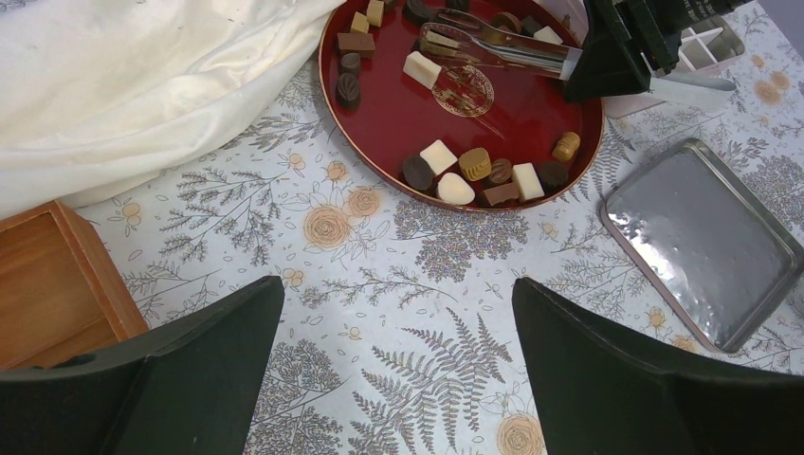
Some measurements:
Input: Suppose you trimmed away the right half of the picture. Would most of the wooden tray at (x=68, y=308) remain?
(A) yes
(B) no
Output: (A) yes
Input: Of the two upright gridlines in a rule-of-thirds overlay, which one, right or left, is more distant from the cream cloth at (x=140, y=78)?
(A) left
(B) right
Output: (B) right
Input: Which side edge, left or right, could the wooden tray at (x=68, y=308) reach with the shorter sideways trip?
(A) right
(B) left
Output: (B) left
